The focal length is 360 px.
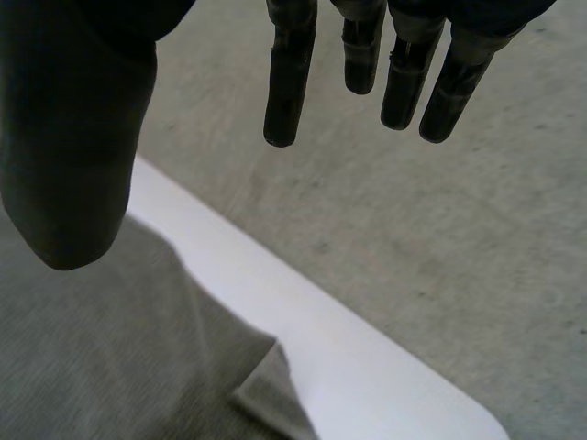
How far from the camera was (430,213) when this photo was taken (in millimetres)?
628

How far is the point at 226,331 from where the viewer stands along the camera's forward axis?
0.423 metres

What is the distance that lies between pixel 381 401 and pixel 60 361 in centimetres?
42.7

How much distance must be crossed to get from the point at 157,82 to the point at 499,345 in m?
0.842

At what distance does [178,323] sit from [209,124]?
1.557ft

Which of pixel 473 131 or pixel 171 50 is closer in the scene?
pixel 473 131

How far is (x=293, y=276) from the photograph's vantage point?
0.681 m

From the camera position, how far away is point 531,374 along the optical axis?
1.993 feet

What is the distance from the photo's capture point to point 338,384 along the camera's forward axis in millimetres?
518

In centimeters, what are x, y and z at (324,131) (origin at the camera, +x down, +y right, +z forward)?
(-15.9, 6.3, 67.1)

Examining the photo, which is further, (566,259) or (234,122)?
(234,122)

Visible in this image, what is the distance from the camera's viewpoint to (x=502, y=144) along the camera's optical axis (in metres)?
0.579

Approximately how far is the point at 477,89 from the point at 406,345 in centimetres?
46.3

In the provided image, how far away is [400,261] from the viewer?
656 millimetres

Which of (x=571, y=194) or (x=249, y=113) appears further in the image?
(x=249, y=113)

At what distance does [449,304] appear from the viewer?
637 mm

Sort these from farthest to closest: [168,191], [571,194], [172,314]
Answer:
[168,191] → [571,194] → [172,314]

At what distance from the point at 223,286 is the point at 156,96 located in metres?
0.470

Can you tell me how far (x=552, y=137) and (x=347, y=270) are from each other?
399mm

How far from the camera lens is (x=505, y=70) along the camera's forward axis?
564 millimetres

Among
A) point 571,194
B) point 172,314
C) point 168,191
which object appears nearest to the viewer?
point 172,314

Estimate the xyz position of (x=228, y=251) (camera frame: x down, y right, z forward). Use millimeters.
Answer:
(61, -109, 642)

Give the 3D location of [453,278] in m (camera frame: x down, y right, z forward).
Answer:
(0.107, 0.286, 0.629)
